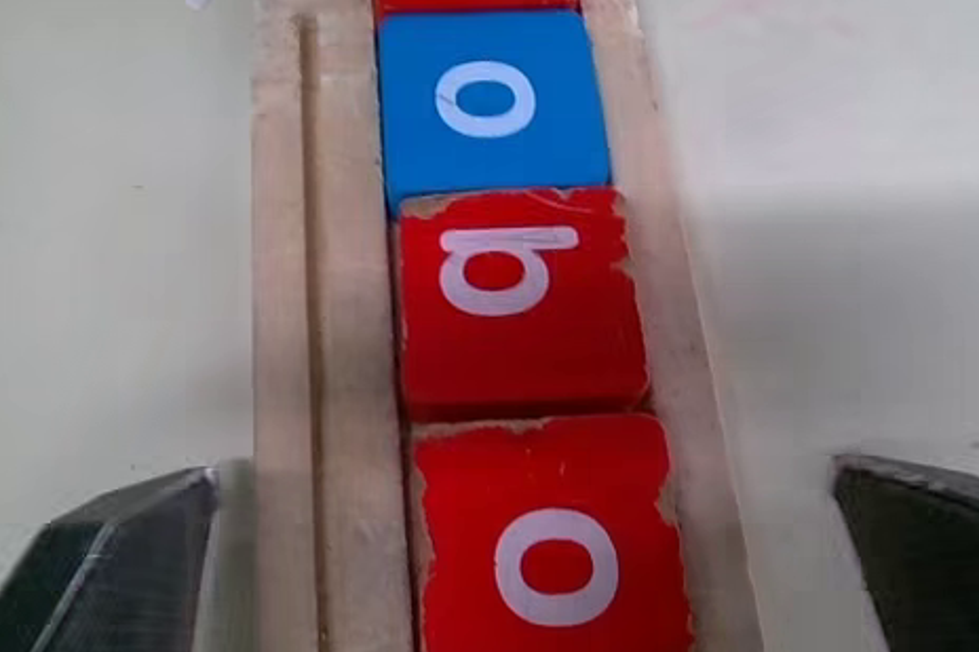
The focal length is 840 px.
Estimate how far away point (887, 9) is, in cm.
13.4
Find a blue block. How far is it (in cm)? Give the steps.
Pixel: (490, 100)
Edges: (382, 116), (595, 86)
Span in the image = √((595 - 382)² + (116 - 86)²) = 215 px
Actual span ≈ 3.0 cm
Depth = focal length × actual span / span in the image = 840 × 3.0 / 215 = 11.7 cm
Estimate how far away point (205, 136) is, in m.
0.120
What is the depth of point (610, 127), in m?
0.118
